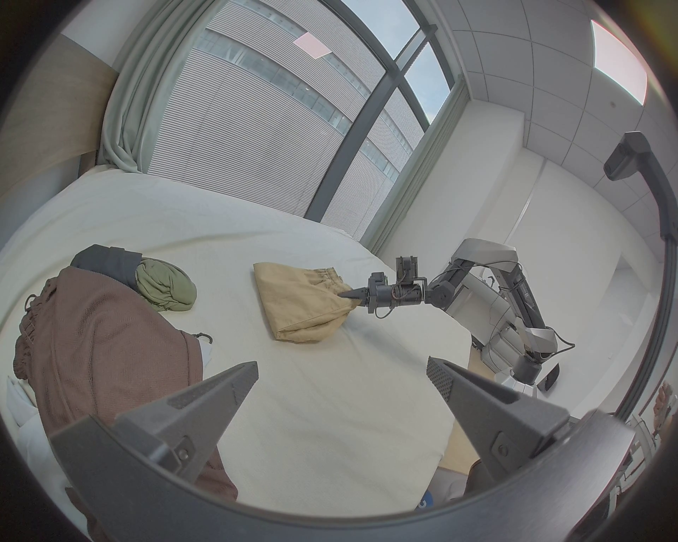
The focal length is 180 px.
Question: How much distance separates the camera from the spot at (291, 319) (meters)? A rough figure will do.
Answer: 0.4 m

Question: How much distance separates the camera from the spot at (477, 181) (meters)? A rough figure will do.
Answer: 1.6 m

Question: How much distance separates the camera from the spot at (226, 301) (meters)? A rough figure will do.
Answer: 0.3 m

